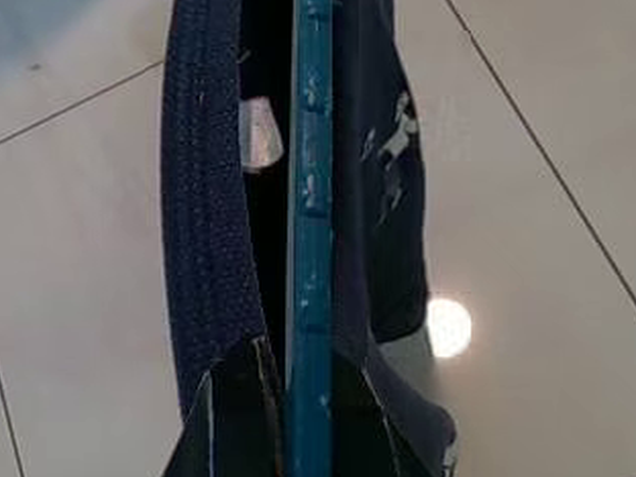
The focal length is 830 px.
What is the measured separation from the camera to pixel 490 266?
27.60 inches

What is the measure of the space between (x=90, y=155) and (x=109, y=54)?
0.112m

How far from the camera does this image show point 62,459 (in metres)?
0.700

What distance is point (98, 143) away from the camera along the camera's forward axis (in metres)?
0.802

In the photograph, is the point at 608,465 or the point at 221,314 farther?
the point at 608,465

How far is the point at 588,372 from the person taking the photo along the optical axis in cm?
66.1

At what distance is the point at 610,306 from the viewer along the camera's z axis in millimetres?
677

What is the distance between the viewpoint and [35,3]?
2.869 feet

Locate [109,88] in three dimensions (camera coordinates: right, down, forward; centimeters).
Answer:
(-21.5, -15.5, 81.8)

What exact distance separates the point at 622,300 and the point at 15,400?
53.3cm

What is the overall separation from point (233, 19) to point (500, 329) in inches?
22.93

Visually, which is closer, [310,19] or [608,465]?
[310,19]

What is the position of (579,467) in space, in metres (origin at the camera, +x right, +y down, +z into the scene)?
(0.192, 0.171, 0.638)

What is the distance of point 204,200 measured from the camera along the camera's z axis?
114 mm

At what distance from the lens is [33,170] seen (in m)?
0.815

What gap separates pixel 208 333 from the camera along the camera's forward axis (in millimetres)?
105

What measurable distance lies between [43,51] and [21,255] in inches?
8.92

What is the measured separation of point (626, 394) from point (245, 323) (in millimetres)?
609

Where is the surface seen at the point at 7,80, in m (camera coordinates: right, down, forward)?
(-0.337, -0.173, 0.850)

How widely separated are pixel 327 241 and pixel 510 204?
0.650 metres
